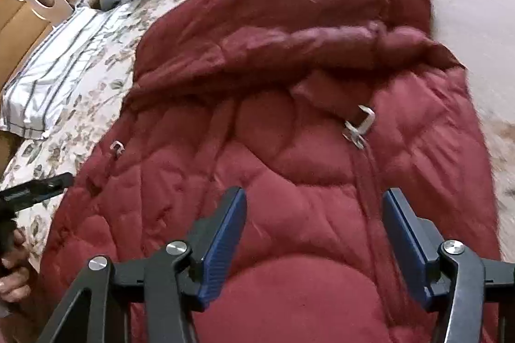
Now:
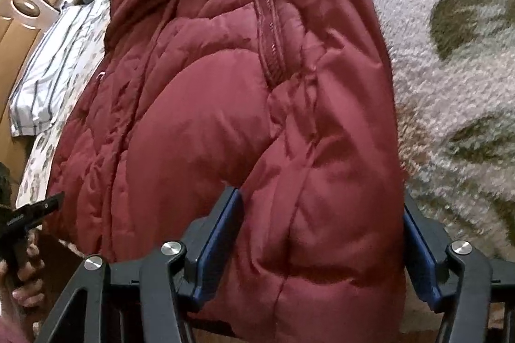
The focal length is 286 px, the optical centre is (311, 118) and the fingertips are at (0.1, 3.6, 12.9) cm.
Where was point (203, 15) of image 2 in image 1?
[285, 172]
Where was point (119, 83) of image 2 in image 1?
[156, 200]
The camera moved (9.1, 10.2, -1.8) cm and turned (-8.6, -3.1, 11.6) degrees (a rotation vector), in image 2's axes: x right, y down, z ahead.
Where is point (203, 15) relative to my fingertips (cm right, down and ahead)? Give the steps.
In image 1: (285, 172)
Lens distortion: too large to triangulate
Estimated depth ≈ 22.6 cm
Right of the camera ≈ -9.4 cm
Down from the camera ≈ -9.0 cm
Offset = (right, down, depth) - fingertips = (-9.4, -9.0, 22.6) - (0.1, 3.6, 12.9) = (-9.5, -12.6, 9.7) cm
Between the fingers? no
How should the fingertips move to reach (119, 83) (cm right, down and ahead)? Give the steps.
In image 1: (156, 200)
Lens distortion: too large to triangulate
Estimated depth ≈ 25.7 cm
Right of the camera ≈ -20.8 cm
Down from the camera ≈ -3.8 cm
Offset = (right, down, depth) - fingertips = (-20.8, -3.8, 25.7) - (0.1, 3.6, 12.9) = (-20.9, -7.4, 12.8) cm
Between the fingers? no
